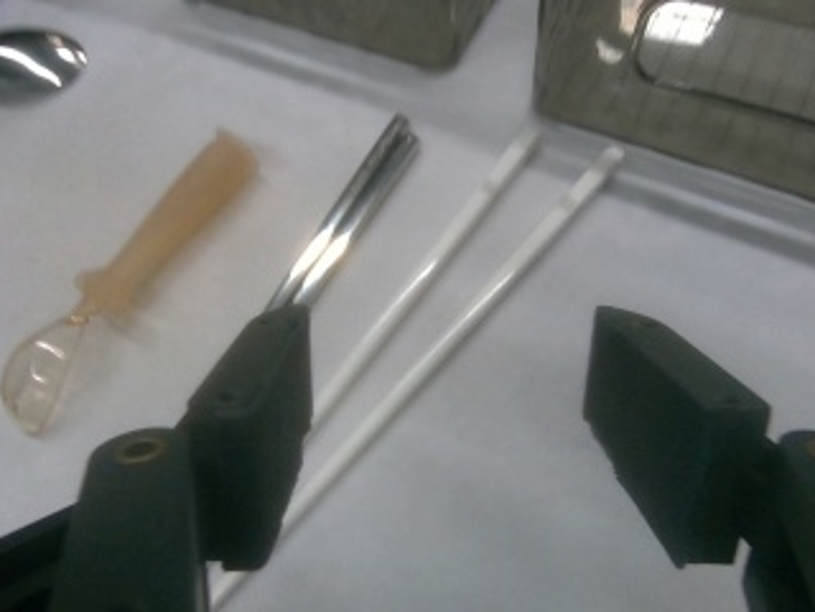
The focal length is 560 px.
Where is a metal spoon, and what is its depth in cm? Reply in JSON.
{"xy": [34, 59], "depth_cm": 25.8}
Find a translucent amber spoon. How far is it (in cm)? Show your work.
Location: (222, 169)
Opposite edges: (10, 412), (236, 139)
Size in pixels = sqrt((236 - 10)**2 + (412 - 139)**2) = 354 px
Real size ~ 12.7 cm
Depth = focal length * real size / size in pixels = 560 * 12.7 / 354 = 20.1 cm
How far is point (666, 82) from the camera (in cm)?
17.3
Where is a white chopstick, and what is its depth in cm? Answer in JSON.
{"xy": [533, 248], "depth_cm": 19.3}
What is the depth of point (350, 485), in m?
0.170
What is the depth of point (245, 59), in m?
0.248
